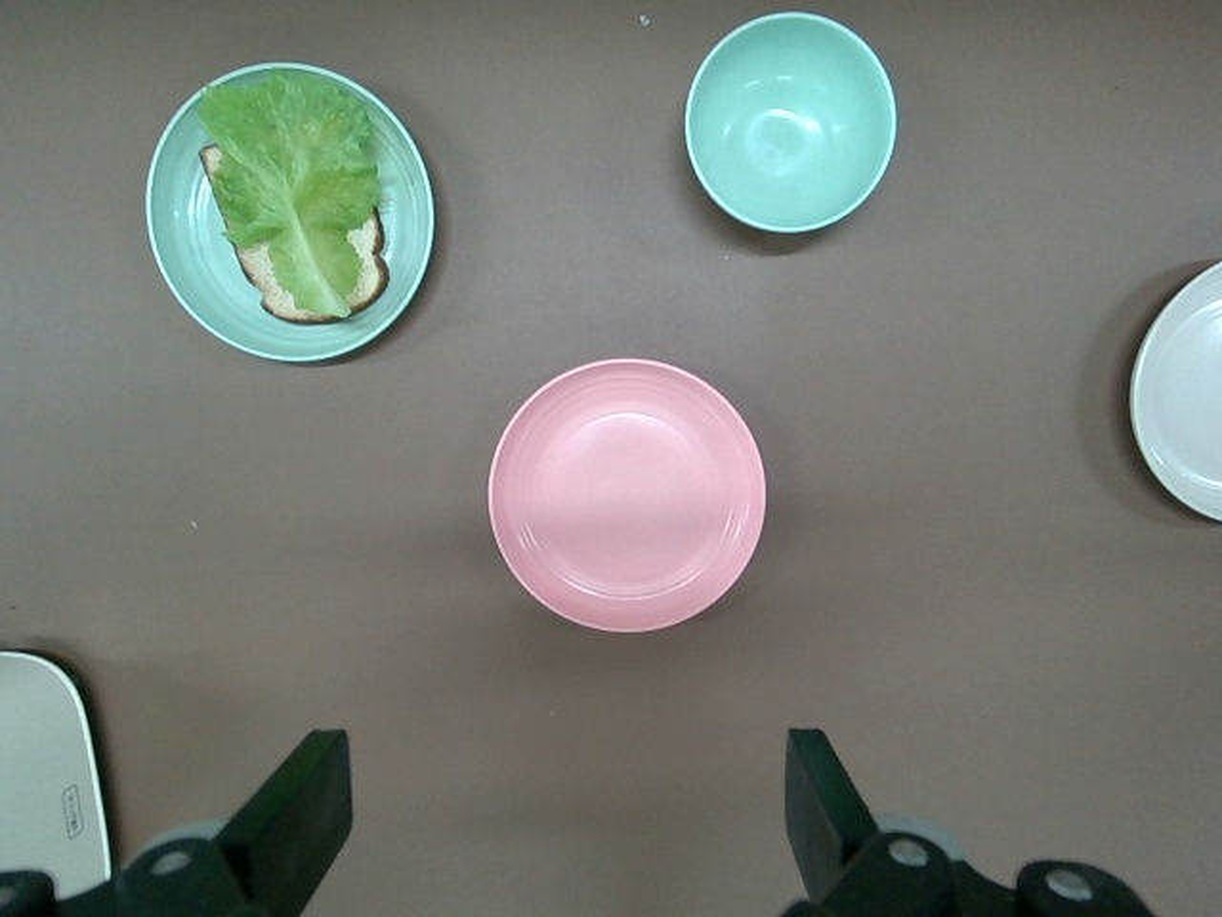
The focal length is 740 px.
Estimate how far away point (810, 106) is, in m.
0.501
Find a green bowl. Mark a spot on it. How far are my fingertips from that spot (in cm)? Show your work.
Where the fingertips would meet: at (570, 746), depth ≈ 16.4 cm
Green bowl: at (791, 100), depth ≈ 50.0 cm
Ahead = object depth - fingertip depth = 50.0 - 16.4 = 33.6 cm
Right of the fingertips ≈ 12.9 cm
Down from the fingertips ≈ -31.1 cm
Straight-line distance = √(ahead² + right² + down²) = √(33.6² + 12.9² + (-31.1)²) = 47.6 cm
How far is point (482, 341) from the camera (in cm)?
54.2
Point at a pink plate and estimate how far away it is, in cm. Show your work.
Pixel: (625, 486)
Edge pixels: (530, 399), (722, 591)
Apparent span = √((722 - 530)² + (591 - 399)²) = 272 px
Actual span ≈ 19.7 cm
Distance = focal length × actual span / apparent span = 740 × 19.7 / 272 = 53.6 cm
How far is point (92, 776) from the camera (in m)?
0.573
